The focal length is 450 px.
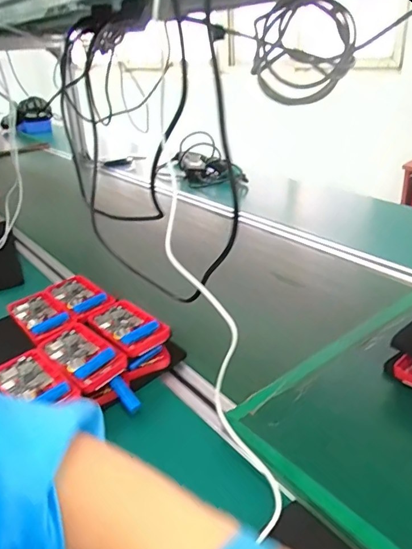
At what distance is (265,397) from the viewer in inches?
19.85

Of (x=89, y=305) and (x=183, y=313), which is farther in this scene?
(x=183, y=313)

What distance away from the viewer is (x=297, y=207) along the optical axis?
2.90 metres

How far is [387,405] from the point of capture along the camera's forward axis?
490 mm

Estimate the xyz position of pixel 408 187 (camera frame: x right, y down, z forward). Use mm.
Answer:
(965, -414, 2150)

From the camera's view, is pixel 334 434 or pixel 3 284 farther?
pixel 3 284

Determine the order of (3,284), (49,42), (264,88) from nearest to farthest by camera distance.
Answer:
(264,88) → (3,284) → (49,42)

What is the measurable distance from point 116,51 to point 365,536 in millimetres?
968

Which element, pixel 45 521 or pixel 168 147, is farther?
pixel 168 147

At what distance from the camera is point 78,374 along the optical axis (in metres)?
0.51

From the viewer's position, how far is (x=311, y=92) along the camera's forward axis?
639 mm

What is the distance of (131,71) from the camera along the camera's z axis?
1079 millimetres

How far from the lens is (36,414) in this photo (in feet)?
0.86

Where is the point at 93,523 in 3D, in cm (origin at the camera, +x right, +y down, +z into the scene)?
(-5.5, 12.2, 22.1)

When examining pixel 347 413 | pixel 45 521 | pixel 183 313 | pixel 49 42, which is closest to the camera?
pixel 45 521

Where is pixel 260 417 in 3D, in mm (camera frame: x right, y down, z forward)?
(57, 152, 483)

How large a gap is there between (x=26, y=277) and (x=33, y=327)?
26.7cm

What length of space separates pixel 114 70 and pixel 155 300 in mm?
615

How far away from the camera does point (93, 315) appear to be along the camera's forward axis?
24.61 inches

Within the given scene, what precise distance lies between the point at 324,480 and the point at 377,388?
0.12 metres

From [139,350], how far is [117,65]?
750mm

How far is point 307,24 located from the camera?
25.52 inches

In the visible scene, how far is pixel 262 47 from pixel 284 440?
0.52 m
